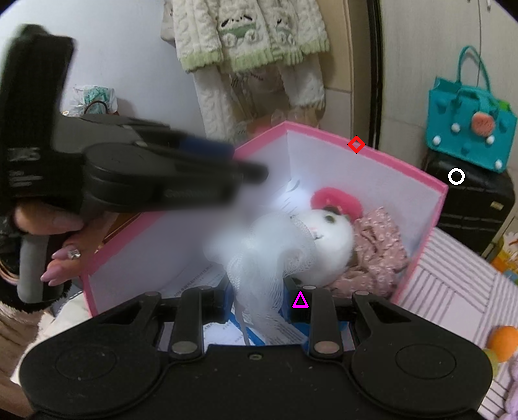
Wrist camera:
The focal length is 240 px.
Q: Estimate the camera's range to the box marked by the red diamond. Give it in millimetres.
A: approx. 224 millimetres
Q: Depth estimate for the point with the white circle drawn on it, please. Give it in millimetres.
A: approx. 514 millimetres
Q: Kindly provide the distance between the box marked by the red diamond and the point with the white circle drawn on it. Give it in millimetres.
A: approx. 570 millimetres
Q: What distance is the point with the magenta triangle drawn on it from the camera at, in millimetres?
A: approx. 103 millimetres
